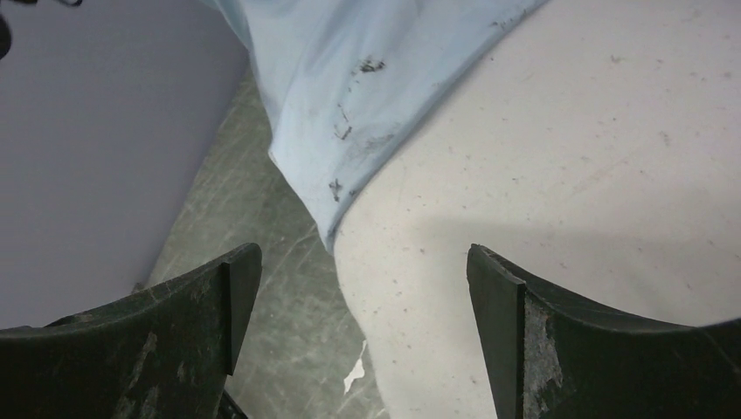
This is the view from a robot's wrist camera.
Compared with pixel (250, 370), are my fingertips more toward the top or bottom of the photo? top
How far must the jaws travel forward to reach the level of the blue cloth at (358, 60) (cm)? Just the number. 13.4
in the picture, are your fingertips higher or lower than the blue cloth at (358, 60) lower
